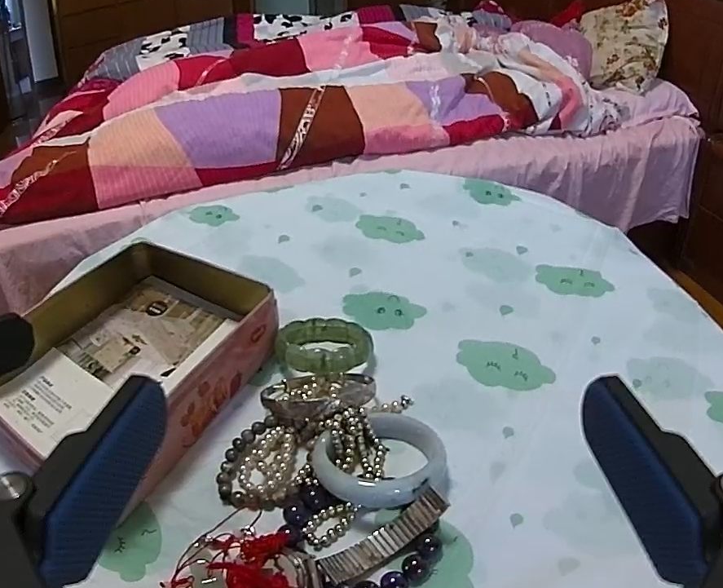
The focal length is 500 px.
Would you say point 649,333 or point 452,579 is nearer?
point 452,579

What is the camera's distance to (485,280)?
0.415 m

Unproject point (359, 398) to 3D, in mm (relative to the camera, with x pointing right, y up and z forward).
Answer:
(-1, -62, 295)

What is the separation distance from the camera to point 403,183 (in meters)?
0.557

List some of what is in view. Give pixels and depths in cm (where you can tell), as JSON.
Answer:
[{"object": "open pink tin box", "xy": [140, 333], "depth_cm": 36.5}, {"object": "round table", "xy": [548, 252], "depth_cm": 44.1}, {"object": "red-tasselled pendant", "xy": [246, 574], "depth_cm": 19.7}, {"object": "green bead bracelet", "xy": [325, 343]}, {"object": "bed", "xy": [344, 121], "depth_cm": 99.2}, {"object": "pale jade bangle", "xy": [381, 456]}]

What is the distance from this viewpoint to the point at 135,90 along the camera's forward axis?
1.058 m

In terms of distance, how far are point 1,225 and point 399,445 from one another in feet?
3.059

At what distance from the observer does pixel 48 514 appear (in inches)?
2.55

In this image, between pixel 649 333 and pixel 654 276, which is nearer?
pixel 649 333

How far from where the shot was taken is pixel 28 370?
12.37 inches

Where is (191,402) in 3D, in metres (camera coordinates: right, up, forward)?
(-0.099, -0.066, 0.279)

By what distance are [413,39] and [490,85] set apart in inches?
14.08

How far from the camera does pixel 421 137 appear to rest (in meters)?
1.038

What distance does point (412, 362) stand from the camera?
1.142 feet

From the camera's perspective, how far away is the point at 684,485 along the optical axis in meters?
0.068

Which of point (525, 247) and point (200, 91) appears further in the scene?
point (200, 91)

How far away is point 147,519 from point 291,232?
31.6 cm

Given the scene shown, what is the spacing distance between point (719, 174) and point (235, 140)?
130.6 centimetres
